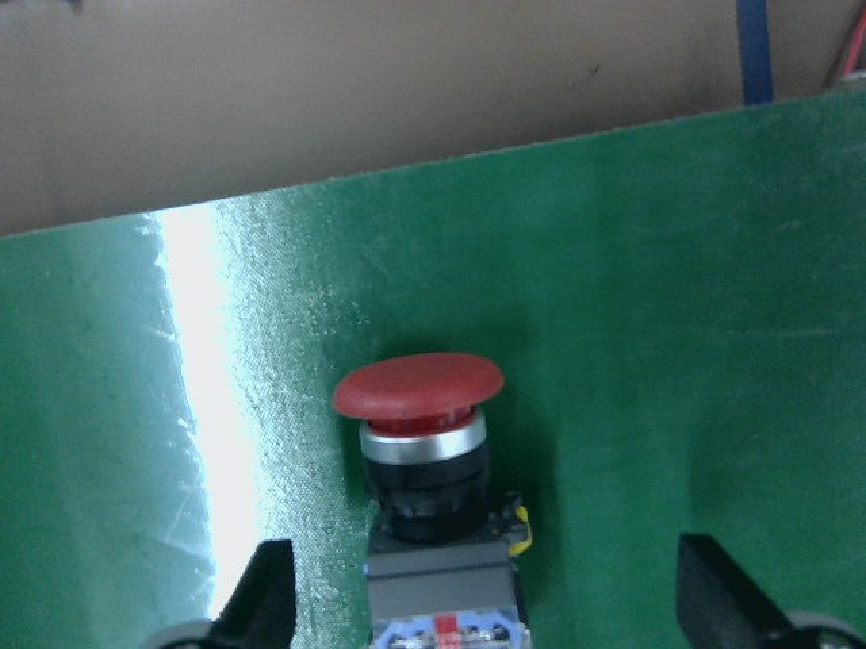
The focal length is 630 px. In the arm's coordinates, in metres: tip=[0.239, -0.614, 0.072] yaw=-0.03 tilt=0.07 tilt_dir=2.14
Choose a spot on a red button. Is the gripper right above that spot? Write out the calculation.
Red button: pixel (428, 392)
Spot straight below the gripper: (482, 550)
Error right in the image ≈ -0.011 m
Error up in the image ≈ 0.044 m
Image right, in the arm's axes = (cos(yaw), sin(yaw)) = (cos(-0.03), sin(-0.03)) = (1.000, -0.030)
Image up, in the arm's axes = (-sin(yaw), cos(yaw)) = (0.030, 1.000)
Move = error right * image right + error up * image up = -0.011 * (1.000, -0.030) + 0.044 * (0.030, 1.000) = (-0.010, 0.044) m
New position = tip + move = (0.239, -0.614) + (-0.010, 0.044) = (0.229, -0.570) m
Distance to move = sqrt((-0.010)^2 + 0.044^2) = 0.045 m
Lined up (within 0.02 m)? 0.045 >= 0.02, so no
